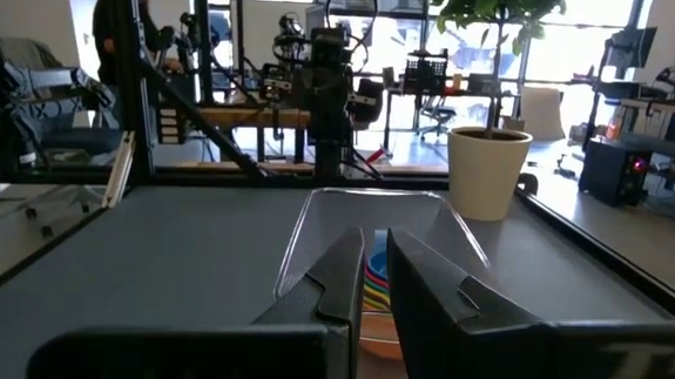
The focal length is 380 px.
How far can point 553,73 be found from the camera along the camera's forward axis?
4315 millimetres

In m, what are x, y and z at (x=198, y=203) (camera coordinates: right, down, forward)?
(-0.242, 0.024, 0.673)

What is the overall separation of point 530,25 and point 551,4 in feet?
0.12

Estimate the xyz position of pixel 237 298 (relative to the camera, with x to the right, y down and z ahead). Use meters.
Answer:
(-0.105, 0.114, 0.404)

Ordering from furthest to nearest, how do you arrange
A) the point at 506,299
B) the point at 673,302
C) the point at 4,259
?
the point at 4,259, the point at 673,302, the point at 506,299

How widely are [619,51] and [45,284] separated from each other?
5070 millimetres

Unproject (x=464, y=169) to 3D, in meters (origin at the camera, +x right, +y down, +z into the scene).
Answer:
(0.207, -0.033, 0.621)

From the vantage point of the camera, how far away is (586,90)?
14.242 feet

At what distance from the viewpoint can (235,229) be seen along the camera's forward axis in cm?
57.0

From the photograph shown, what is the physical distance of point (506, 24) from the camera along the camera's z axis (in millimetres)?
553

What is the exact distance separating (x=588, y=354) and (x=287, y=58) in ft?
1.91

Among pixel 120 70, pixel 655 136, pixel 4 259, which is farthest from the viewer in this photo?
pixel 655 136

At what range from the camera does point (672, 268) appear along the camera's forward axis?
2358 mm

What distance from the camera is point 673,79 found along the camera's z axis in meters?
3.69

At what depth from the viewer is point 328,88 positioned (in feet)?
1.75

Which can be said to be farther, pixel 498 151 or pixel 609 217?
pixel 609 217

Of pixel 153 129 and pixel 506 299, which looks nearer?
pixel 506 299

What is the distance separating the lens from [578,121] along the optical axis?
14.600 feet

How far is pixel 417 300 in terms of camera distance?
0.08 metres

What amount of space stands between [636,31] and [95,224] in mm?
4963

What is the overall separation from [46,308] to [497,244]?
0.54 m

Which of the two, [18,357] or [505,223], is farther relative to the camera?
[505,223]

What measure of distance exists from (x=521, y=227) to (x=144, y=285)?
0.54 meters
